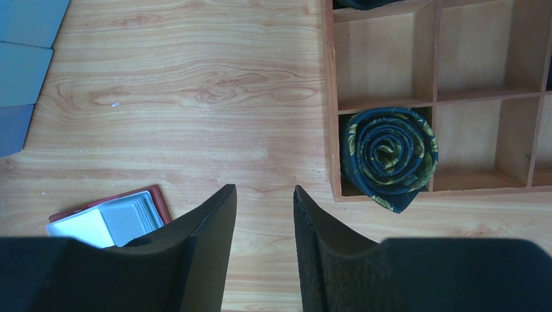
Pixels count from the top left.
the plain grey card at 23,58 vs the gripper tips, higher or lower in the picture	higher
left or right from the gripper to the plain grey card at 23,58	left
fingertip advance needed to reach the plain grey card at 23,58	0.17 metres
